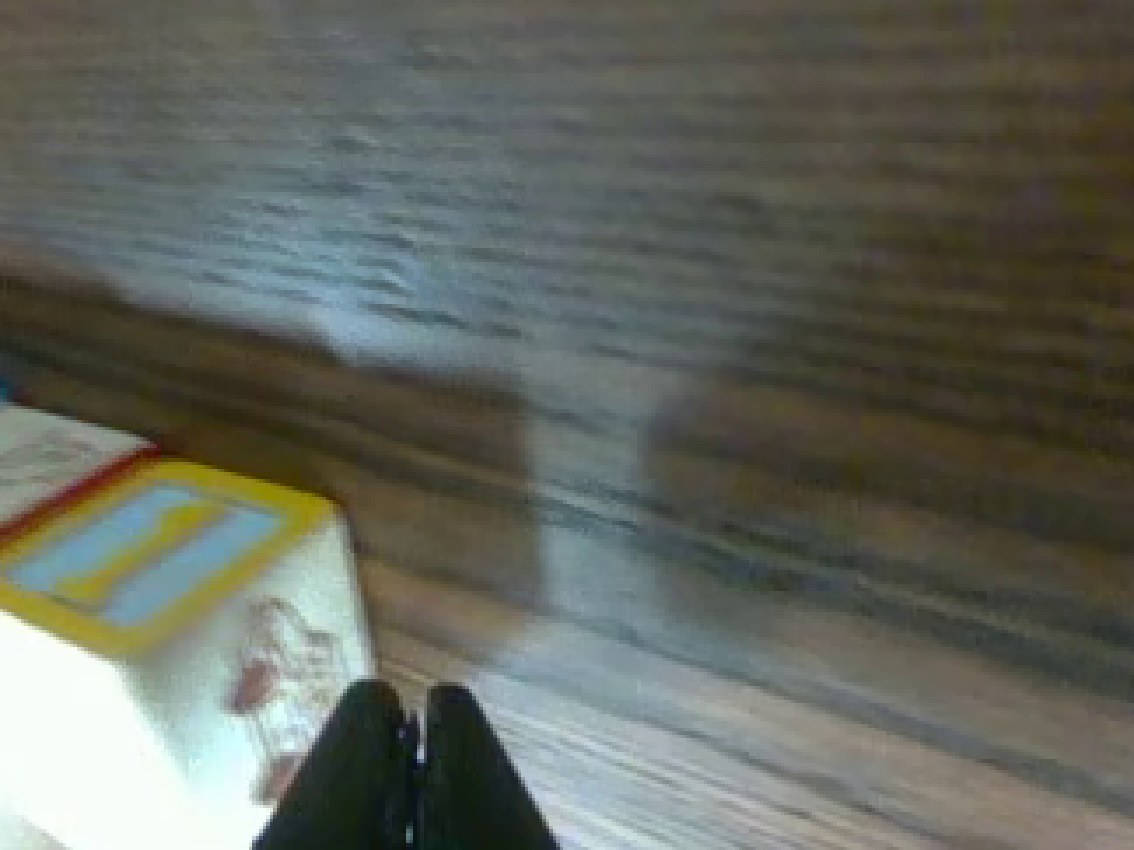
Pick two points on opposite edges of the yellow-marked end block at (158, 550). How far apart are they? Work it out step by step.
True size ~ 3.0 cm
Opposite edges: (23, 618), (286, 487)
Size in the image = sqrt((286 - 23)**2 + (618 - 487)**2) = 294 px
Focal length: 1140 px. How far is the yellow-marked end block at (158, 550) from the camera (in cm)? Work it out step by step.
Depth = focal length * true size / size in the image = 1140 * 3.0 / 294 = 11.6 cm
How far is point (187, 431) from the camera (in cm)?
13.3
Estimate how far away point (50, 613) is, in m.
0.105
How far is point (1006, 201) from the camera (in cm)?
6.9
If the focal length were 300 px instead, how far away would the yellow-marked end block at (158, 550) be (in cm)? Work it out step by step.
Depth = focal length * true size / size in the image = 300 * 3.0 / 294 = 3.1 cm
